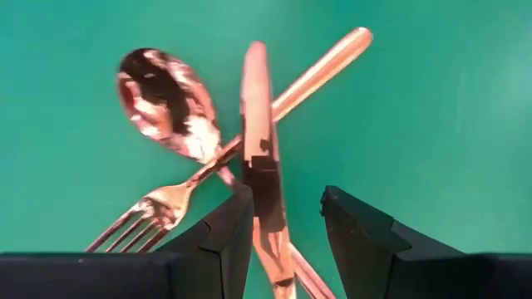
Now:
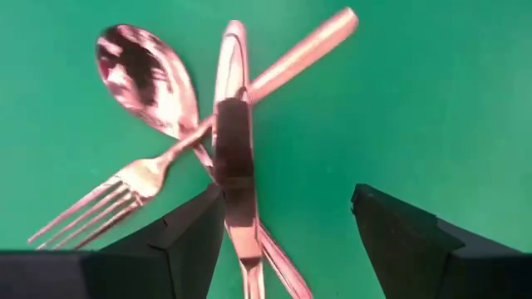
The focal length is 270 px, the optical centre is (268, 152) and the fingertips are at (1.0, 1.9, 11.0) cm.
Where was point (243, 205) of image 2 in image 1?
[274, 217]
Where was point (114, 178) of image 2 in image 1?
[137, 207]
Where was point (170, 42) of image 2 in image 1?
[192, 65]
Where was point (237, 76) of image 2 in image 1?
[260, 95]
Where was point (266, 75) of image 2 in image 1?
[287, 93]
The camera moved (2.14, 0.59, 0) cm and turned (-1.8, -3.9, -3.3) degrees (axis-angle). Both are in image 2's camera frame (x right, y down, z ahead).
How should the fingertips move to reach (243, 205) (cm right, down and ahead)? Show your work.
Match in image 1: (274, 217)
Lens distortion: small
Without the rotation = (274, 217) rotated by (1.8, 3.9, 3.3) degrees = (289, 209)
Shift in x = 289 - 243 = 46 px
Pixels from centre = 289 - 268 = 21 px
Depth = (focal length × move right - pixels from centre × move ahead) / shift = (270 × 2.14 - 21 × 0) / 46 = (577.8 - 0) / 46 = 577.8 / 46 = 12.6 cm
Right of the camera = (x - centre x) × depth / focal length = (243 - 268) × 12.6 / 270 = -1.2 cm
Down from the camera = (y - centre y) × depth / focal length = (205 - 152) × 12.6 / 270 = 2.5 cm
From the fingertips = (right, down, depth) - fingertips = (-1.2, 2.5, 12.6) - (1.0, 1.9, 11.0) = (-2.2, 0.6, 1.6) cm
Is that point where the fingertips would close? maybe
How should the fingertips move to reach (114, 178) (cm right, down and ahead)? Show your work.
Match in image 1: (137, 207)
Lens distortion: small
Without the rotation = (137, 207) rotated by (1.8, 3.9, 3.3) degrees = (157, 190)
Shift in x = 157 - 114 = 43 px
Pixels from centre = 157 - 268 = -111 px
Depth = (focal length × move right - pixels from centre × move ahead) / shift = (270 × 2.14 - (-111) × 0) / 43 = (577.8 - 0) / 43 = 577.8 / 43 = 13.4 cm
Right of the camera = (x - centre x) × depth / focal length = (114 - 268) × 13.4 / 270 = -7.6 cm
Down from the camera = (y - centre y) × depth / focal length = (178 - 152) × 13.4 / 270 = 1.3 cm
From the fingertips = (right, down, depth) - fingertips = (-7.6, 1.3, 13.4) - (1.0, 1.9, 11.0) = (-8.6, -0.6, 2.4) cm
Is that point where the fingertips would close? no
